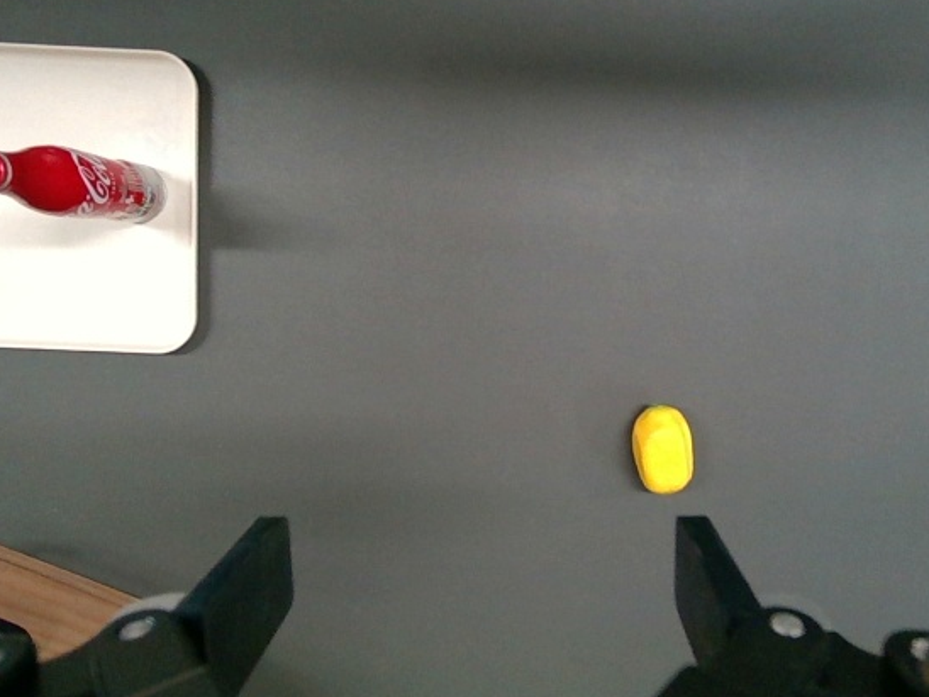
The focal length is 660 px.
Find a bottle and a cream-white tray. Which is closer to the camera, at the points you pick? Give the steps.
Bottle: at (55, 180), depth: about 45.2 cm
Cream-white tray: at (77, 285), depth: about 58.5 cm
Compare the depths: 45.2 < 58.5
Closer to the camera: bottle
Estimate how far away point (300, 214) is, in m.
0.589
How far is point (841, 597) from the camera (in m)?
0.635
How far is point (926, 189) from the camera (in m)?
0.605
